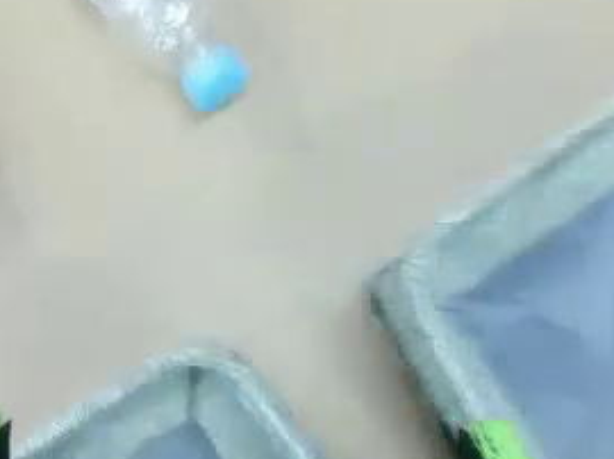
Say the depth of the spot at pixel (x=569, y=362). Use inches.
Estimated at 16.5 in.
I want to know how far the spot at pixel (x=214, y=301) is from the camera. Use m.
About 0.426 m from the camera.
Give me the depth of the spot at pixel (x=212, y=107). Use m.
Around 0.442 m.
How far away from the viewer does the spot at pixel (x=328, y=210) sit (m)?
Approximately 0.440 m.
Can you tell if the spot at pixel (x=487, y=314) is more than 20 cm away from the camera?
yes
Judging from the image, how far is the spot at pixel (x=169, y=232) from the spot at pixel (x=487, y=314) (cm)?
Close to 17.4 cm.
